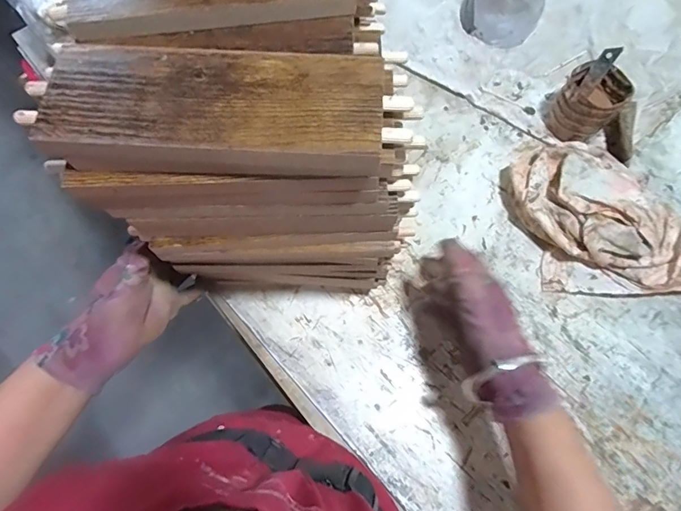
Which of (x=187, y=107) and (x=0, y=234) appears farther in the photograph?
(x=0, y=234)

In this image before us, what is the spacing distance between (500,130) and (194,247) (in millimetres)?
414

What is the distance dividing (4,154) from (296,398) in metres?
1.83

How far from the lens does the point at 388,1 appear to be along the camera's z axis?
639 millimetres

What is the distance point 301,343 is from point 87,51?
31.8cm

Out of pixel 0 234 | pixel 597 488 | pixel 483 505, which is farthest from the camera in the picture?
pixel 0 234

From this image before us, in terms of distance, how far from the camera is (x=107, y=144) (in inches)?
8.96

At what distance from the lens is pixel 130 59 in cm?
24.6

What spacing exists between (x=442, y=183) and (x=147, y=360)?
1085mm

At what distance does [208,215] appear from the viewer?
0.29 meters

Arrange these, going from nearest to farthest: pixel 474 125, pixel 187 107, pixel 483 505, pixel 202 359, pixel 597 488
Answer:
1. pixel 187 107
2. pixel 597 488
3. pixel 483 505
4. pixel 474 125
5. pixel 202 359

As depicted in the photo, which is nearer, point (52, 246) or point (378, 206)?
point (378, 206)

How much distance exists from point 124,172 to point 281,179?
91 millimetres

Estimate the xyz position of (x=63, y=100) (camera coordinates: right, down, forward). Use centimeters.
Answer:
(-14.9, -8.3, 23.6)

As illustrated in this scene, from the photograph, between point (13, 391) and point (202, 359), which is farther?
point (202, 359)

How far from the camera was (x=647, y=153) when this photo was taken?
0.55 meters

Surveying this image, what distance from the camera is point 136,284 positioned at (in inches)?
14.47

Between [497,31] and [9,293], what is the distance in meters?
1.73

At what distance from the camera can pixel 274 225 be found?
0.31 metres

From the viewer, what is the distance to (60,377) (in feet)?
1.11

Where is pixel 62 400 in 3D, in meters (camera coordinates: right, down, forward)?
(-0.215, 0.112, 0.340)

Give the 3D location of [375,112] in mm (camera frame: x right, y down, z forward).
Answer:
(19, -76, 233)

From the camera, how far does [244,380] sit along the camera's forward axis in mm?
1312
